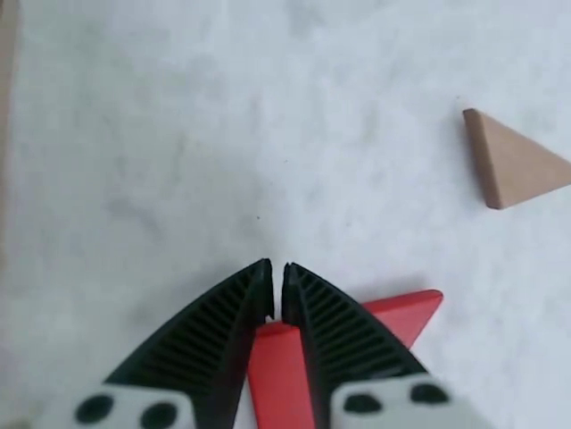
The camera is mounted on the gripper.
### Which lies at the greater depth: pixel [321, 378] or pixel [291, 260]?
Pixel [291, 260].

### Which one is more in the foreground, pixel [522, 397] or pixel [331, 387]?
Pixel [331, 387].

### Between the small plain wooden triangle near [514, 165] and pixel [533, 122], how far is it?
20 mm.

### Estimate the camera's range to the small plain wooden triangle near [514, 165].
128 mm.

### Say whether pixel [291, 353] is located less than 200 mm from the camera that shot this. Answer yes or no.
Yes.

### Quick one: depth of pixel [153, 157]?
124 mm.

